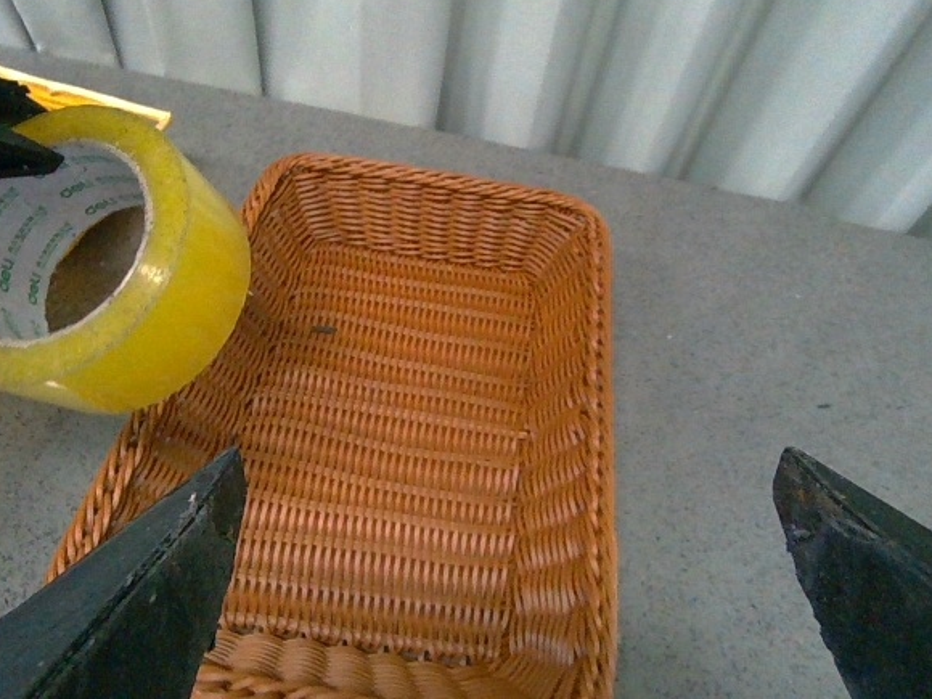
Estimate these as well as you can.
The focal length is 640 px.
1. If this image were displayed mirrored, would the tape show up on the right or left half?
right
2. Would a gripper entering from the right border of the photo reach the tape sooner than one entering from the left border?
no
